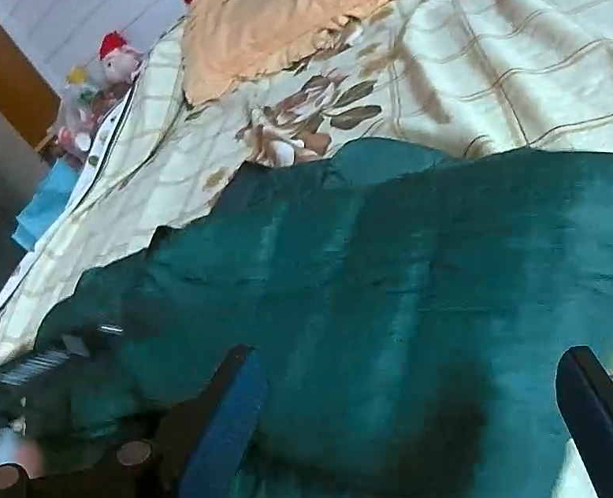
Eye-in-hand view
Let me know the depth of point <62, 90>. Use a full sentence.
The z-distance from the camera to point <62, 90> is 153 cm.
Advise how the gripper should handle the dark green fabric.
Pinch a loose fold or edge gently and lift slowly so it doesn't snag.
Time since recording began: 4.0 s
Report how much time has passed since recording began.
4.0 s
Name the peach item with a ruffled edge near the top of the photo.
A pillow
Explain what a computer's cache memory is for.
It keeps frequently used data close to the processor so it can be accessed faster.
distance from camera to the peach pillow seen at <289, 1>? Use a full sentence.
The peach pillow seen at <289, 1> is at a depth of 93 cm.
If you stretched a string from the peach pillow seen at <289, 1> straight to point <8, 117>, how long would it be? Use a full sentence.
Taking depth into account, the peach pillow seen at <289, 1> and point <8, 117> are 141 cm apart.
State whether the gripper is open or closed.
The gripper is open.
